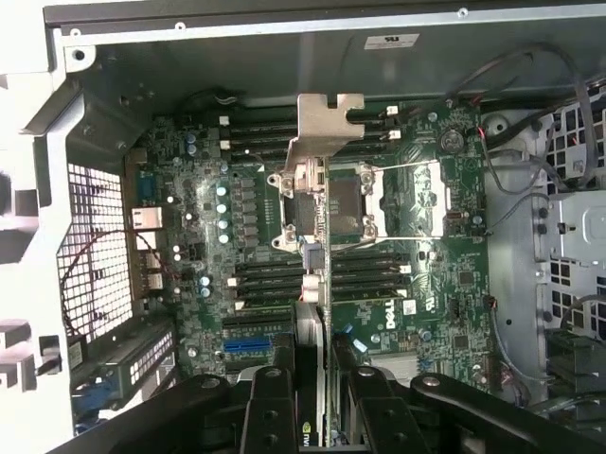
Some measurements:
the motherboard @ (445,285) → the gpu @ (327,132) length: 10.4 inches
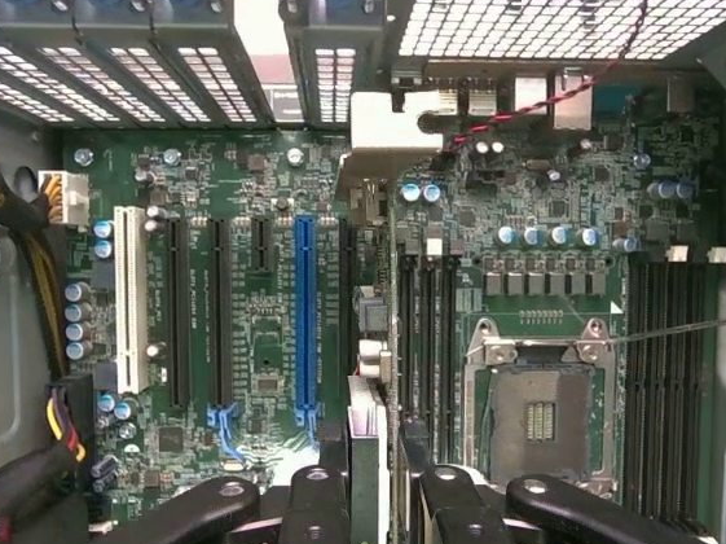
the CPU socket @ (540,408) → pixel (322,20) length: 8.1 inches
